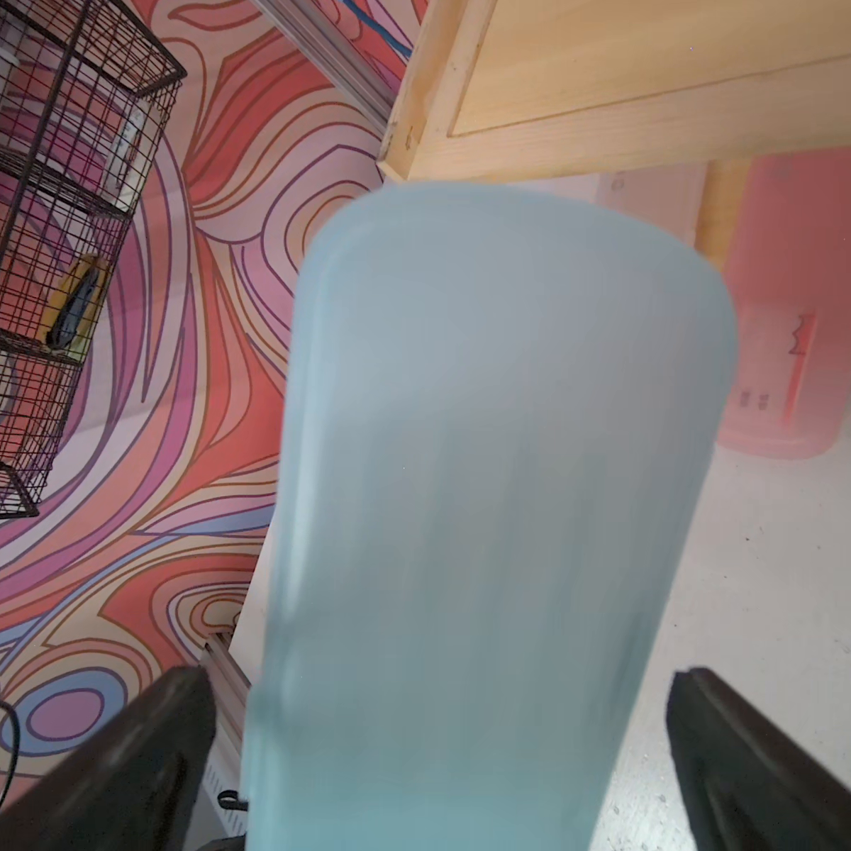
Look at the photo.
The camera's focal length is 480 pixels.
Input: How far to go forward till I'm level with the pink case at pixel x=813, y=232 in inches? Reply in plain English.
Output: 9.2in or so.
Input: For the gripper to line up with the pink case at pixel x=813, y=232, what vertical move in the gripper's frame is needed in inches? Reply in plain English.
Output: Should be 2.3in up.
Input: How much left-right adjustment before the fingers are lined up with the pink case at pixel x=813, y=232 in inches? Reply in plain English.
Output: It comes to 8.3in to the right.
